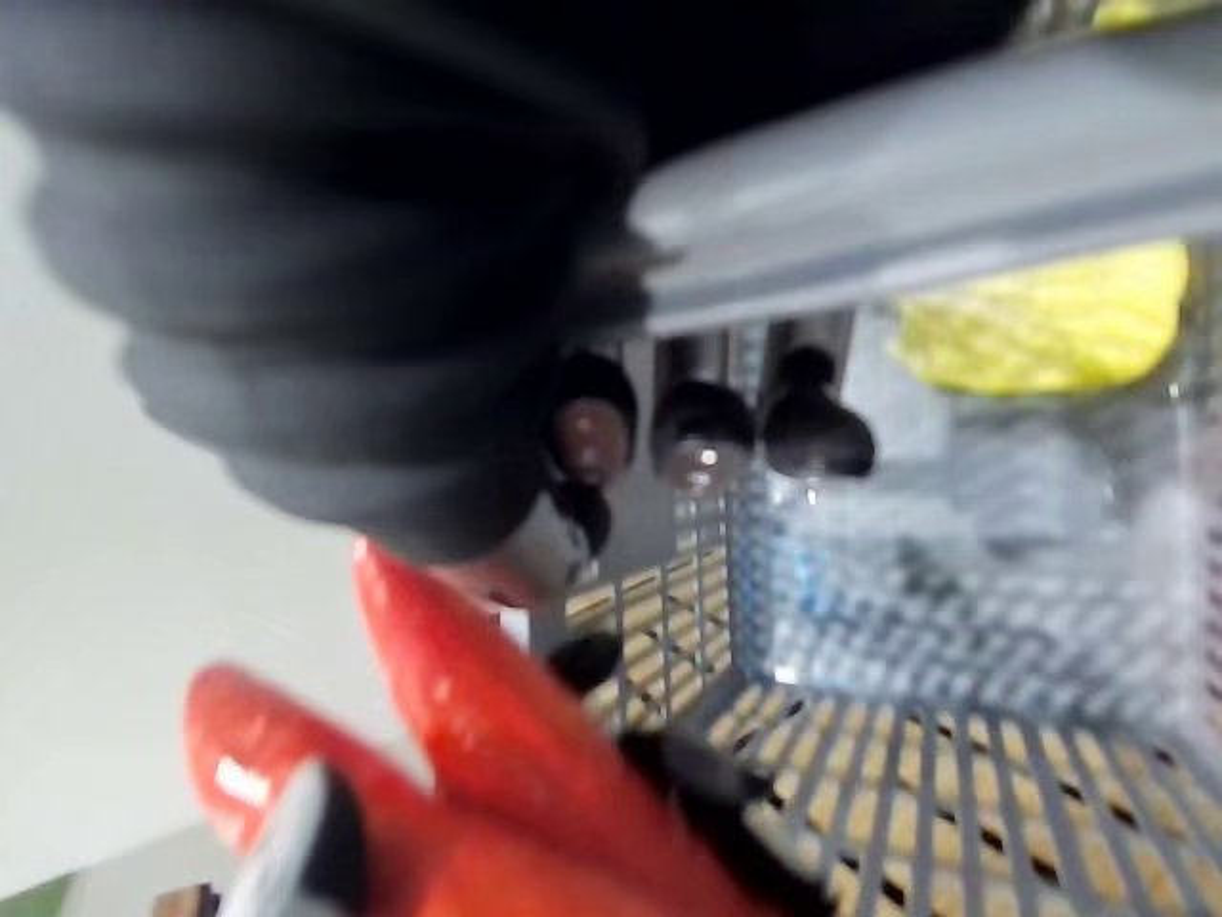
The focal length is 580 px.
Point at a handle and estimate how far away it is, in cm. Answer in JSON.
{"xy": [919, 172], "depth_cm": 4.9}
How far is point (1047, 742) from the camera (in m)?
0.253
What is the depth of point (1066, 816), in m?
0.209
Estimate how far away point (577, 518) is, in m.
0.097
